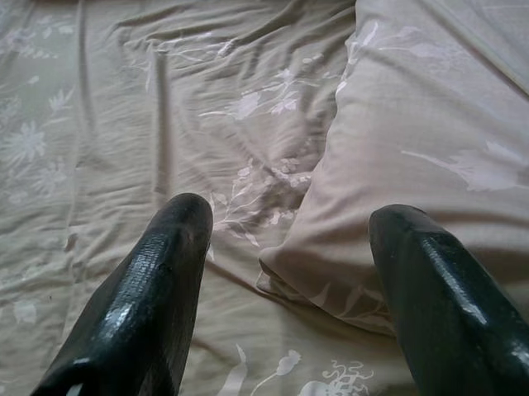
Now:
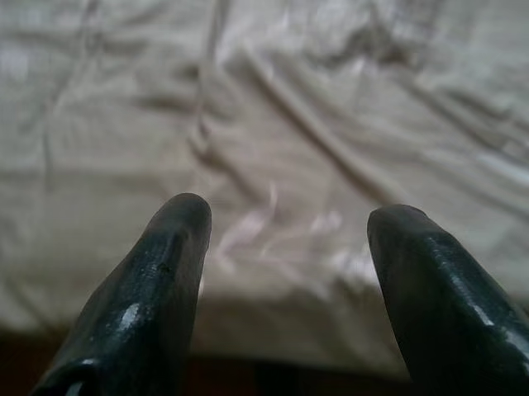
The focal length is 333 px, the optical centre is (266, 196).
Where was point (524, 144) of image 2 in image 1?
hidden
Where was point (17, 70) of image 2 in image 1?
[28, 317]
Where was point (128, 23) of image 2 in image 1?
[99, 247]
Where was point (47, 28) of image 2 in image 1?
[43, 273]
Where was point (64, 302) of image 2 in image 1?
out of view
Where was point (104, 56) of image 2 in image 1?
[89, 281]
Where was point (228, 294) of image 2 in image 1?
out of view
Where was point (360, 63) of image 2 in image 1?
[275, 216]
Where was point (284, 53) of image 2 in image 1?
[217, 231]
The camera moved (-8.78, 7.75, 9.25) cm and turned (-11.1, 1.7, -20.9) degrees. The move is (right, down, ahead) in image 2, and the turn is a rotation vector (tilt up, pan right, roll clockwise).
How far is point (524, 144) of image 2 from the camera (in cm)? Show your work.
Match in image 1: hidden, so can't triangulate
Estimated depth: about 29.4 cm
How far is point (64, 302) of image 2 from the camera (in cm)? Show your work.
Match in image 1: out of view, so can't triangulate
Estimated depth: about 26.1 cm
